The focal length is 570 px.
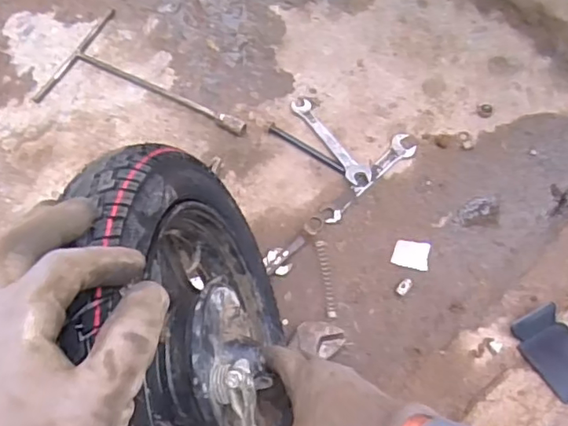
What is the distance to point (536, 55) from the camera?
78.4 cm

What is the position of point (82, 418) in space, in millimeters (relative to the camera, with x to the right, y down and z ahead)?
(-85, 87, 240)

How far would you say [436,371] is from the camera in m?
0.638

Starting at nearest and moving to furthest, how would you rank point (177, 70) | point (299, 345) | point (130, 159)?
point (130, 159) < point (299, 345) < point (177, 70)

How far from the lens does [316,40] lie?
2.649 feet

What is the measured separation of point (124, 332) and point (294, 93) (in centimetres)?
57.1

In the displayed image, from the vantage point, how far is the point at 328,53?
0.800 metres

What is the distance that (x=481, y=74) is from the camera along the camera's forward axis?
30.81 inches

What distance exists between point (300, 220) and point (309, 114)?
0.150 metres

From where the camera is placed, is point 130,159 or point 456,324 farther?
point 456,324

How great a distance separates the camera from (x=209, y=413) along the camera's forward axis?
404 millimetres

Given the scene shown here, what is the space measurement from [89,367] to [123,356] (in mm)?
15

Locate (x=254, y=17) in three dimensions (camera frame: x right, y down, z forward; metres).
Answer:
(-0.042, -0.284, 0.824)

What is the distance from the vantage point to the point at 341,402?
0.411 m

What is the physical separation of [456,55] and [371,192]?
24.3 centimetres

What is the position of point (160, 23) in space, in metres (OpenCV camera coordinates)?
(-0.180, -0.275, 0.827)

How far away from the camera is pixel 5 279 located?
0.275 meters

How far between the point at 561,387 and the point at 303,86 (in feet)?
1.586

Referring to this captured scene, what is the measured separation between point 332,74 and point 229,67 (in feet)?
0.480

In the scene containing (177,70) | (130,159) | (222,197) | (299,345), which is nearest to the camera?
(130,159)

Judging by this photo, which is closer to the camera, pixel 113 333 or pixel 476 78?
pixel 113 333

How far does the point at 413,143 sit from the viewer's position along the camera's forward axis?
745 millimetres

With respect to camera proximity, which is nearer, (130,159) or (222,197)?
(130,159)
